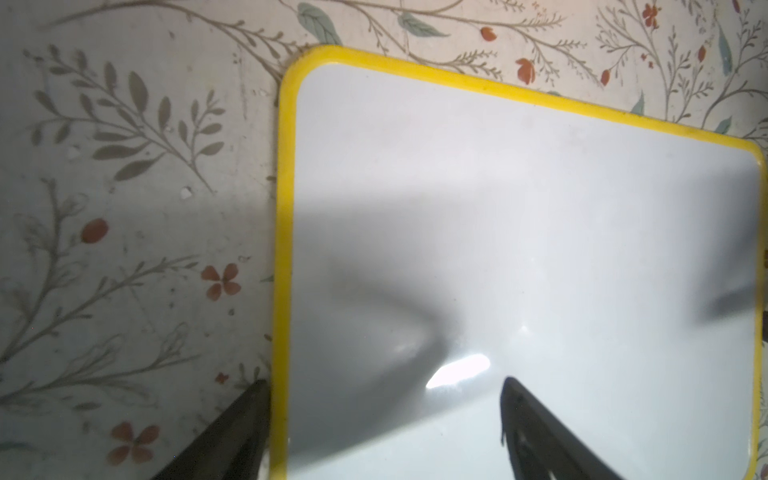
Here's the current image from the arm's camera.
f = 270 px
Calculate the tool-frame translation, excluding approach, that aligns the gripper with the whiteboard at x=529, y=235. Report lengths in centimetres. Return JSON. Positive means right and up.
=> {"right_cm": 6.9, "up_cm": 3.2}
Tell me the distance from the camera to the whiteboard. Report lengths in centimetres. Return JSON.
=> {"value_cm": 12.8}
